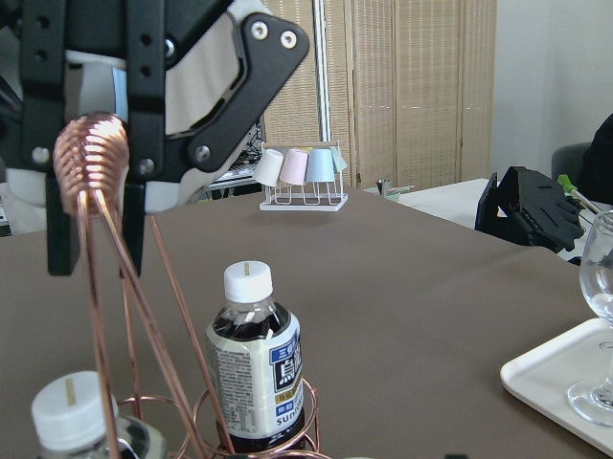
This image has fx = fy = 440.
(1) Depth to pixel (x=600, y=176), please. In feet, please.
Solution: 4.6 feet.
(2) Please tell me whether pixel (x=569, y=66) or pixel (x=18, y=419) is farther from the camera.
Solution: Pixel (x=569, y=66).
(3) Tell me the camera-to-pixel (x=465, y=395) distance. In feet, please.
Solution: 1.6 feet.
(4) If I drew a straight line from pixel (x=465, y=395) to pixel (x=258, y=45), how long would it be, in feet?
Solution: 1.5 feet.
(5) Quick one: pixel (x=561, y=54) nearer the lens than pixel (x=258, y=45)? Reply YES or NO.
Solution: NO.
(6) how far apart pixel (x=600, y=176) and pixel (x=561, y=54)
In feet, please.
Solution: 5.4 feet.
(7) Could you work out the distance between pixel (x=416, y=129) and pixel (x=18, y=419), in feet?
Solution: 7.1 feet.
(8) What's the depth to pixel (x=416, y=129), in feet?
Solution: 7.6 feet.
